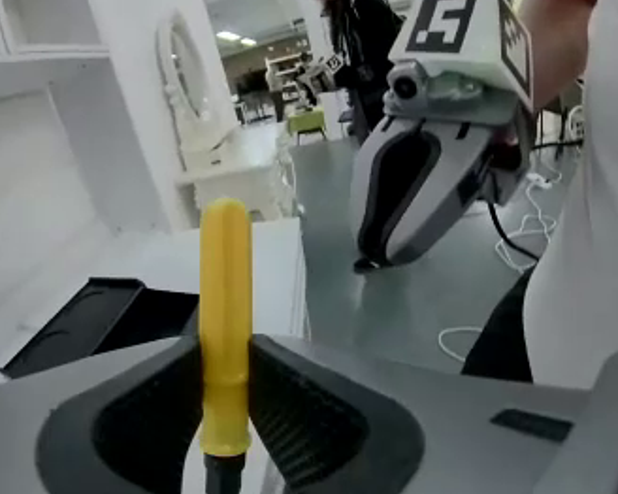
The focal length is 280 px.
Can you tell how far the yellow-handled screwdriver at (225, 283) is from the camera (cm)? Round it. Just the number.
10
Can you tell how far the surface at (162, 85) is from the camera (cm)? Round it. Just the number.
112
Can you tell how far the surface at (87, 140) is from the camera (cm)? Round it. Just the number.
57
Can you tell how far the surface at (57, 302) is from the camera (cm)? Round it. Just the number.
49
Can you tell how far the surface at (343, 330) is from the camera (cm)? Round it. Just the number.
150
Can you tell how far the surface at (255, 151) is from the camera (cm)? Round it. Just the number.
140
